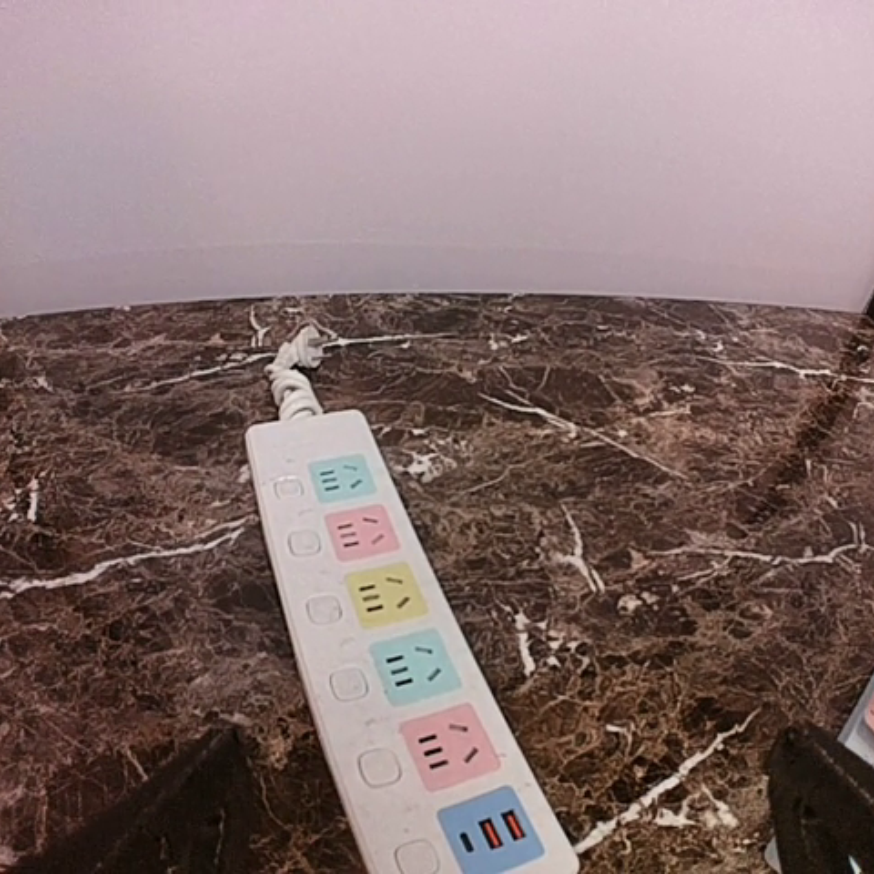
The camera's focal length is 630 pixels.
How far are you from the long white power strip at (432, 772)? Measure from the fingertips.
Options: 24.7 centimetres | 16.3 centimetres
16.3 centimetres
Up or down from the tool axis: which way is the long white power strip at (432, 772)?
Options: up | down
down
